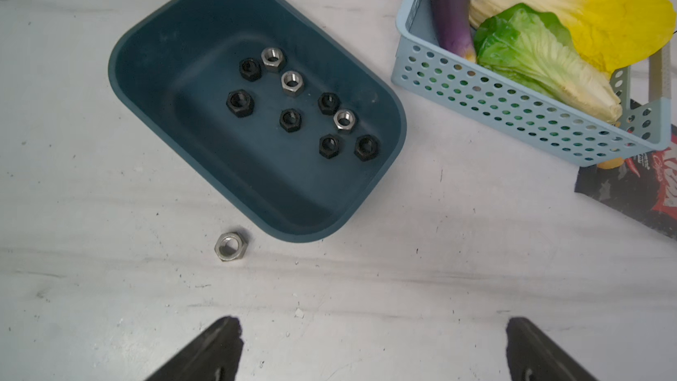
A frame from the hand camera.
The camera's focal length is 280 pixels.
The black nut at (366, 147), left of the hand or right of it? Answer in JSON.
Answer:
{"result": "left"}
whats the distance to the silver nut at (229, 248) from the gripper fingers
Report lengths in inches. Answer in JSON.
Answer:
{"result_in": 8.5}
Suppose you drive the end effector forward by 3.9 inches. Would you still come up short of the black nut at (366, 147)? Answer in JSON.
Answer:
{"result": true}
